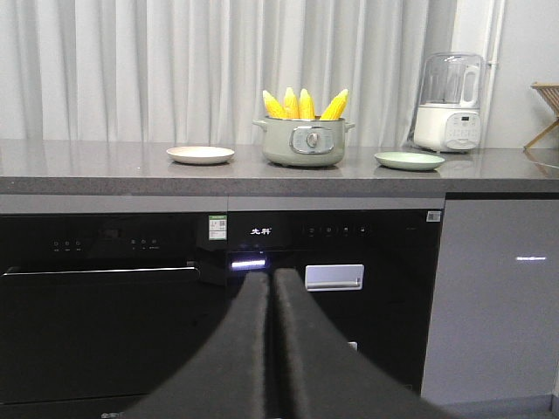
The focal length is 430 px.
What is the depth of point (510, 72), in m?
1.78
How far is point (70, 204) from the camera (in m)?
1.02
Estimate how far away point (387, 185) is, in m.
1.13
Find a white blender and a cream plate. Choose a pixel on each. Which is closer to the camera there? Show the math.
White blender: pixel (447, 120), depth ≈ 156.5 cm
Cream plate: pixel (190, 154), depth ≈ 129.5 cm
Depths: 129.5 < 156.5
Closer to the camera: cream plate
